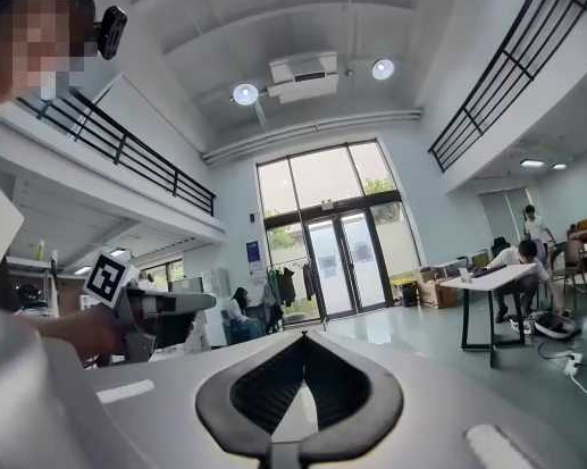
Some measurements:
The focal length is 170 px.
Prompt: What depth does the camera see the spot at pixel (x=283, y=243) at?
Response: 3.97m

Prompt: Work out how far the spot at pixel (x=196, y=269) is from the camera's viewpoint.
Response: 3.94m

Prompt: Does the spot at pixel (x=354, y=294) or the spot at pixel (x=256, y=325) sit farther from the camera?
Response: The spot at pixel (x=354, y=294)

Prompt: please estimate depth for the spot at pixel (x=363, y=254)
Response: 3.64m

